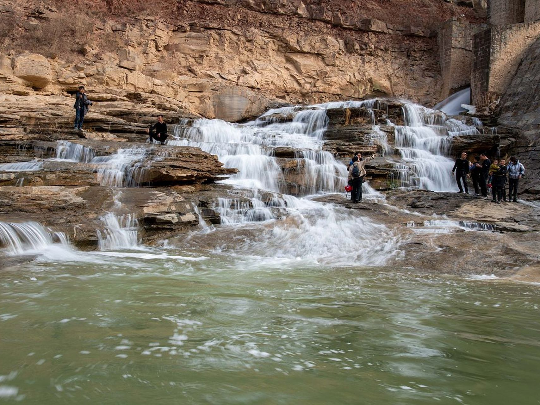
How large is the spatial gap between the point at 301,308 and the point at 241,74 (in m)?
20.9

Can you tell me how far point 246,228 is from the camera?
31.7ft

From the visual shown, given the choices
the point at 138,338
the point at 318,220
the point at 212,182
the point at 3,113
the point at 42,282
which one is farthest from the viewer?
the point at 3,113

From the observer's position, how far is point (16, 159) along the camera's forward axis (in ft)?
38.1

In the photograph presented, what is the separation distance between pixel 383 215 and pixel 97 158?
24.8ft

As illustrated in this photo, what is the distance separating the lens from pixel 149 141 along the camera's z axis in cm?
1484

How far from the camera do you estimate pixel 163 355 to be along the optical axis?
3152 millimetres

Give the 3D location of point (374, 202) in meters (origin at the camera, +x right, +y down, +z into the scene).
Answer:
(2.86, -0.01, 12.90)

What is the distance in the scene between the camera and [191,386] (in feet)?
8.86

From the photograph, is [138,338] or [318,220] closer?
[138,338]

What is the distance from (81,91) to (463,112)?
16.8m

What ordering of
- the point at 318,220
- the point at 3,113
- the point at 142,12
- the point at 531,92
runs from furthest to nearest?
the point at 142,12, the point at 531,92, the point at 3,113, the point at 318,220

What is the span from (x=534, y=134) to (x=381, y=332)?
16914 millimetres

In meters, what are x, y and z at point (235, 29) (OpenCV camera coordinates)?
(-1.82, -9.19, 24.76)

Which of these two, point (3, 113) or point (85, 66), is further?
point (85, 66)

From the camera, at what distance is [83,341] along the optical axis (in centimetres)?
337

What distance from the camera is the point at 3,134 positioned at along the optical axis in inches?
505

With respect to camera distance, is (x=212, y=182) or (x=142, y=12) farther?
(x=142, y=12)

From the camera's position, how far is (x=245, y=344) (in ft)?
11.3

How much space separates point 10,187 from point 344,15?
23.3 meters

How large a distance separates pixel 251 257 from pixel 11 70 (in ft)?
48.7

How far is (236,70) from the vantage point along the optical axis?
24.1 metres

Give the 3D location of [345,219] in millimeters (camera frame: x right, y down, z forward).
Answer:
(1690, 372, 10470)
